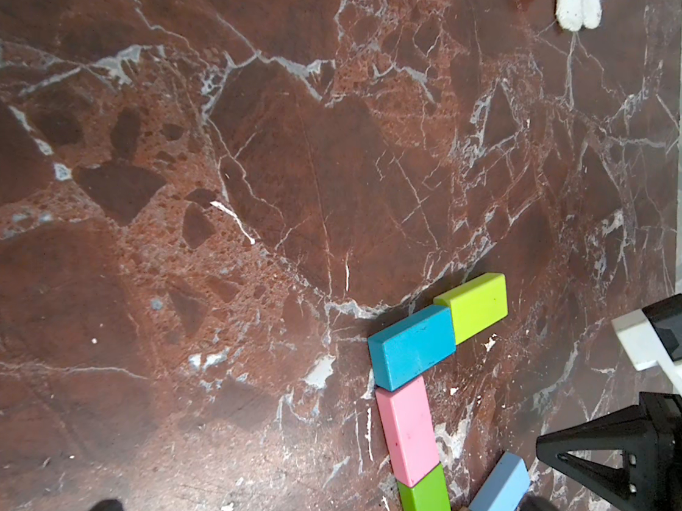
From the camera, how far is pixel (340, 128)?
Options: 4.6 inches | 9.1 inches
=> 9.1 inches
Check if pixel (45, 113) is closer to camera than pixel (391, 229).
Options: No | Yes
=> Yes
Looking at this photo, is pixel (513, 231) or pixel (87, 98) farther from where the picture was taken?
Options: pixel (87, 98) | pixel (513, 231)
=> pixel (513, 231)
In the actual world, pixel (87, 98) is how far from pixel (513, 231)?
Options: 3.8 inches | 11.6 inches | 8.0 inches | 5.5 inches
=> 11.6 inches
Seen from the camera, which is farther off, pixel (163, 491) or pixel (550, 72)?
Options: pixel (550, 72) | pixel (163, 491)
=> pixel (550, 72)
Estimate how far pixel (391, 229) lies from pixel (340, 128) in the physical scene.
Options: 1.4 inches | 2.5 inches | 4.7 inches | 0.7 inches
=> 2.5 inches
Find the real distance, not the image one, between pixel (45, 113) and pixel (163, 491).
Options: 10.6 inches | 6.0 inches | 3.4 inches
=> 6.0 inches
